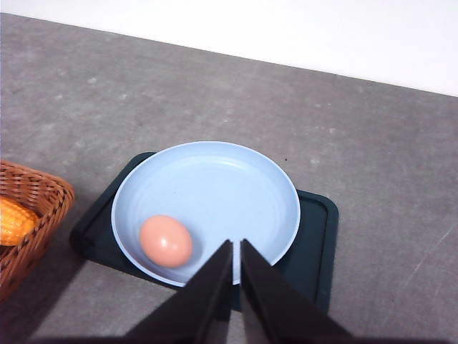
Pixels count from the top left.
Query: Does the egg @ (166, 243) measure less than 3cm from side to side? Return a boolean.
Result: false
